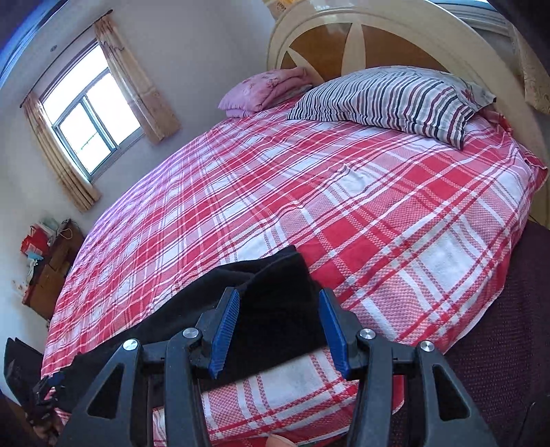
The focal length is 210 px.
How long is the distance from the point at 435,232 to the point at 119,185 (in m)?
2.731

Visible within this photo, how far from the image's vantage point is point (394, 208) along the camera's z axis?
0.624 ft

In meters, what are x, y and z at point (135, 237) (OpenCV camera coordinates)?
(-0.445, 0.004, 0.558)

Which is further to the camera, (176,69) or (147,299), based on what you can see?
(176,69)

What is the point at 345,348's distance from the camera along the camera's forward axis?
7.0 cm

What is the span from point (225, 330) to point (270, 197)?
297 mm

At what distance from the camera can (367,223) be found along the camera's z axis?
0.658 feet

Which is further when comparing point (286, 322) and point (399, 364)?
point (286, 322)

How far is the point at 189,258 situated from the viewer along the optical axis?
1.157 ft

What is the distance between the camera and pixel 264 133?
668 millimetres

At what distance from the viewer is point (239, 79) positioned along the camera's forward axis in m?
1.805

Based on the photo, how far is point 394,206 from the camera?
0.193 metres

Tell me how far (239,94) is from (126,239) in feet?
3.195

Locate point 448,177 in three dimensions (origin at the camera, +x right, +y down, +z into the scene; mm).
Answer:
(201, -69, 179)

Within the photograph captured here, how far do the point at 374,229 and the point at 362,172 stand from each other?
11.9 cm

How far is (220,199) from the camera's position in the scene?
0.474 m

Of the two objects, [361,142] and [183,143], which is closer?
[361,142]

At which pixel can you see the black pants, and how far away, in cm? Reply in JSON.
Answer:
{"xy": [275, 309], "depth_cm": 15.8}
